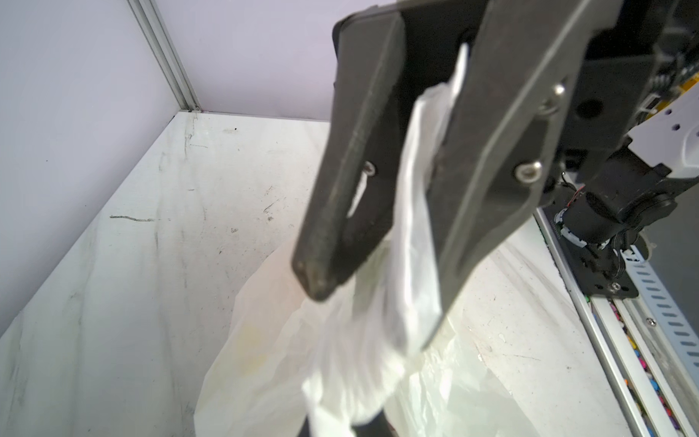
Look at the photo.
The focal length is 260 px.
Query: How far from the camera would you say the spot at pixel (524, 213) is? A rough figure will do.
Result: 7 centimetres
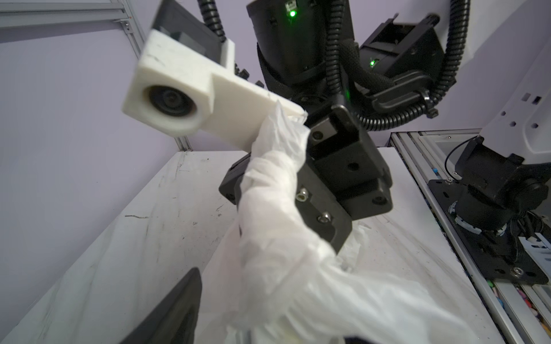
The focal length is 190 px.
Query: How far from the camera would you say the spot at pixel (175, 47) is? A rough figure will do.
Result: 8 centimetres
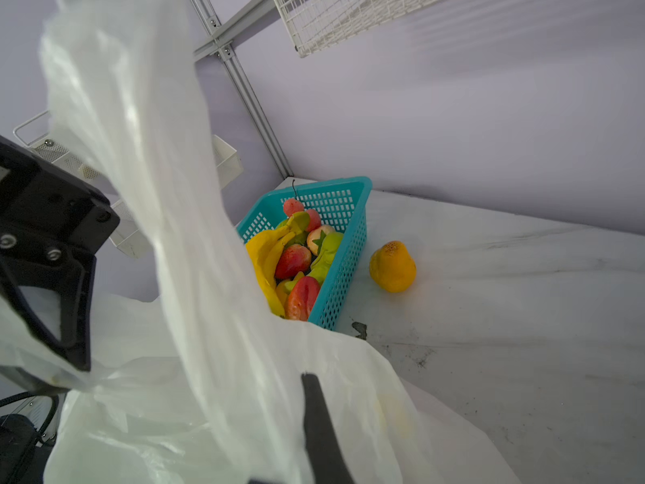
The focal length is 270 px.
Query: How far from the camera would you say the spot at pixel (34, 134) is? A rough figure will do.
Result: 48 centimetres
